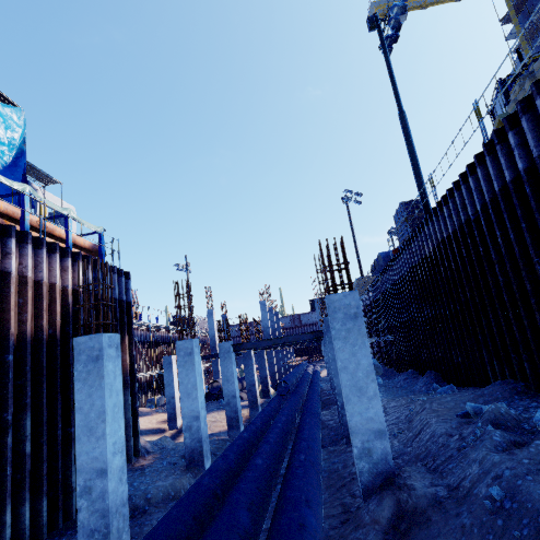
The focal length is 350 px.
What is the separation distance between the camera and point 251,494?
17.0 ft

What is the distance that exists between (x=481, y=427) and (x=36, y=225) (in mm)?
12698

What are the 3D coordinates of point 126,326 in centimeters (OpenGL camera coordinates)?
(-537, -214, -1335)

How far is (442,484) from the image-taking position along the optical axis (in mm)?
5226

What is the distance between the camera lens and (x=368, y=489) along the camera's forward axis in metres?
5.72

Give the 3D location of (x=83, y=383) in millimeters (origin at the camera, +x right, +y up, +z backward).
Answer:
(-3543, -2171, -6797)

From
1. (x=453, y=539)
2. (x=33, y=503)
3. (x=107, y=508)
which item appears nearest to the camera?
(x=453, y=539)

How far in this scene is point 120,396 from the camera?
283 inches

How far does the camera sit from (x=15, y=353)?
337 inches

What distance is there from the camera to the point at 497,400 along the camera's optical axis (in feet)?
26.2

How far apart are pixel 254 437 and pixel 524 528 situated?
6.62m

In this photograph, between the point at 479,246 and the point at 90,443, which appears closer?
the point at 90,443

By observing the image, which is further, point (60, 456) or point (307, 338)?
point (307, 338)

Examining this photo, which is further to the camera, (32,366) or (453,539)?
(32,366)

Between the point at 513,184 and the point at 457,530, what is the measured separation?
22.0ft

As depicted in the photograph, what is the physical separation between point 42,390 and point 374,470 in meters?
8.12

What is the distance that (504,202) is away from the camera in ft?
25.8

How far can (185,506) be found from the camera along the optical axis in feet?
16.6

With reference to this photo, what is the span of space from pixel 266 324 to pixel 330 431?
1671 cm

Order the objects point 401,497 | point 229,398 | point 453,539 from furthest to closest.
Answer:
point 229,398 > point 401,497 > point 453,539

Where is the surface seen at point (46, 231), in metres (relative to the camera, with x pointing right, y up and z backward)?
(-7.09, 1.22, -11.41)

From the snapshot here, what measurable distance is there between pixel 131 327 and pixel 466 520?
12.3m

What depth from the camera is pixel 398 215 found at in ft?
64.1
